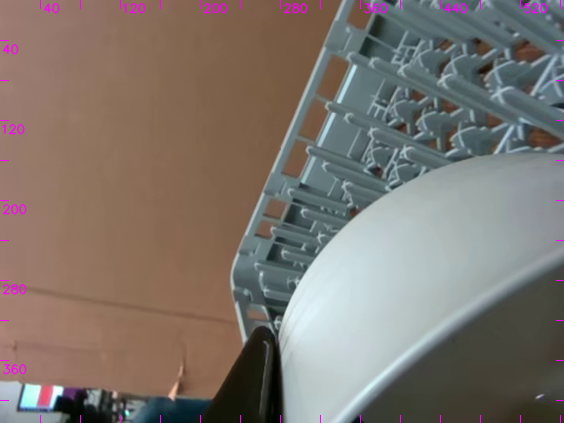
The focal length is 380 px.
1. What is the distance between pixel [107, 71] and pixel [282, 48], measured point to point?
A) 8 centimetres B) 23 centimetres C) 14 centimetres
B)
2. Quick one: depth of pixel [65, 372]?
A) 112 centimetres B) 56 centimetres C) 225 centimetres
B)
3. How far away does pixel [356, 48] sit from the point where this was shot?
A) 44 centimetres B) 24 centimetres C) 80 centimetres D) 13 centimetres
A)
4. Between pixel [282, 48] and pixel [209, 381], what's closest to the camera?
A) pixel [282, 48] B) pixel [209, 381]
A)
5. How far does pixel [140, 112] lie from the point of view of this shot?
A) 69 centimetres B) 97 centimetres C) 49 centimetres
C)
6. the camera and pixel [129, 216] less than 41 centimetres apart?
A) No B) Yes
A)
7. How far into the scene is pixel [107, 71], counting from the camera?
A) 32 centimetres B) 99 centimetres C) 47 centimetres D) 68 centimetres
C)
